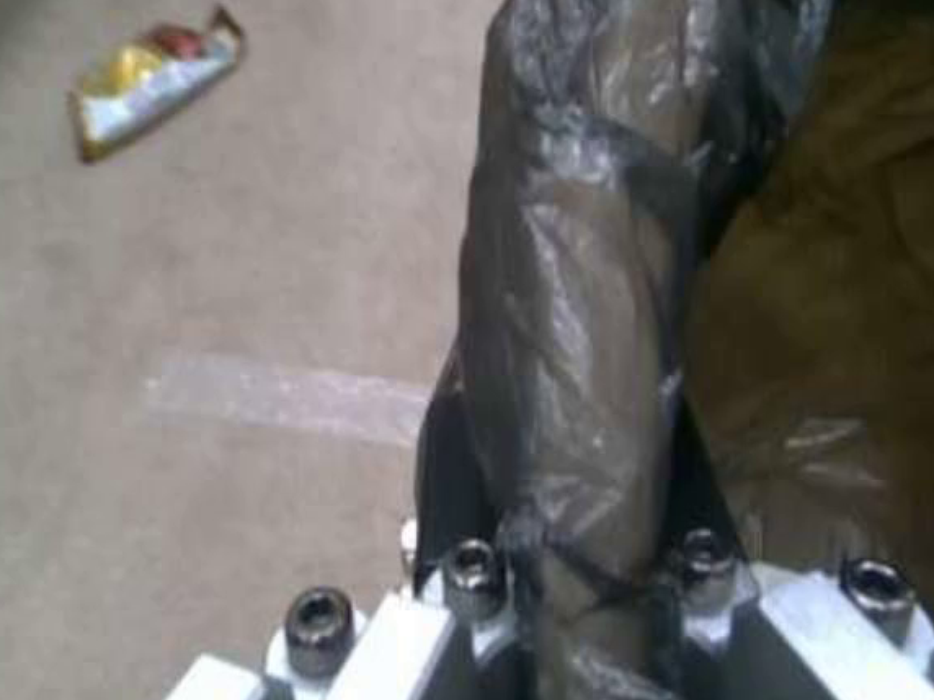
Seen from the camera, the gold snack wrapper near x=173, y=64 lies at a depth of 76.5 cm.
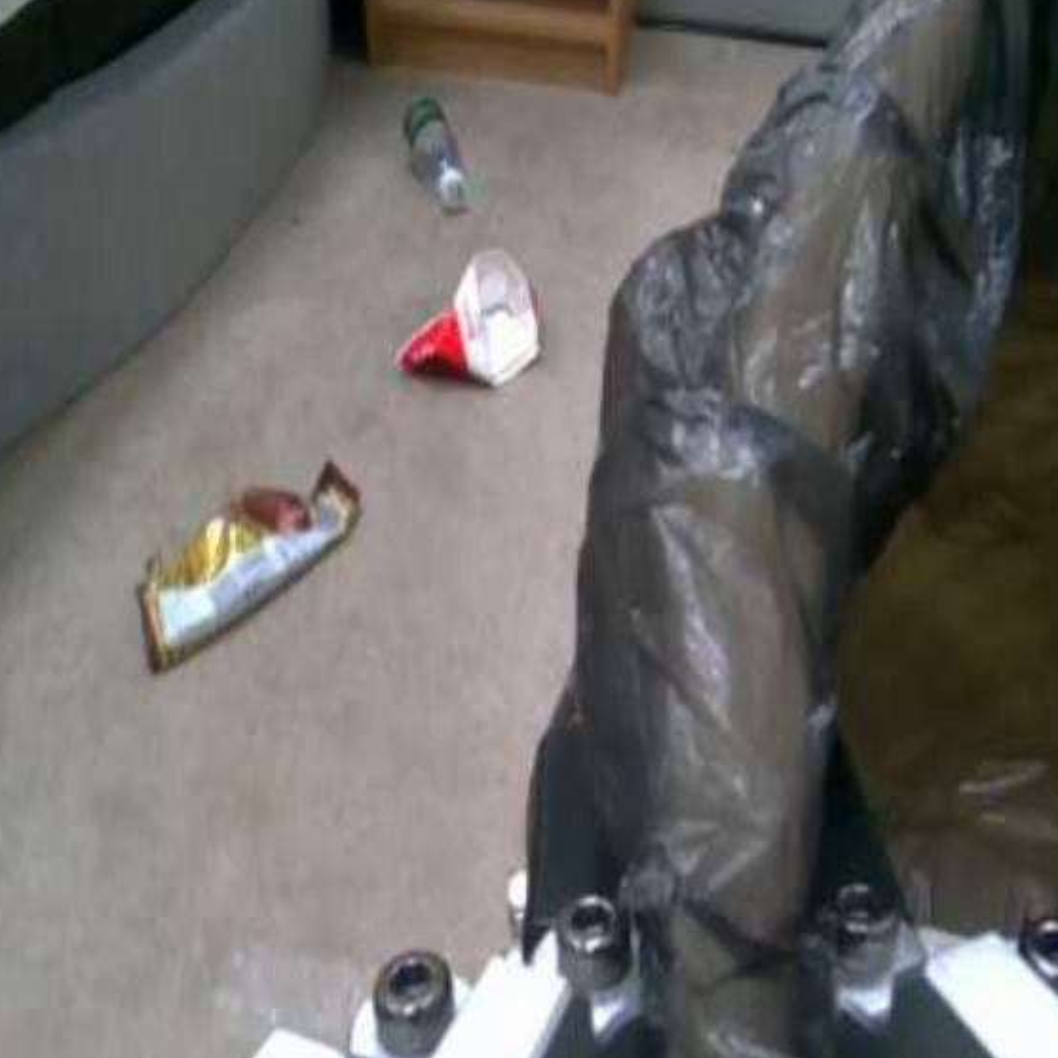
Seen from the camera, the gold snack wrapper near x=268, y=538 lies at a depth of 70.3 cm.
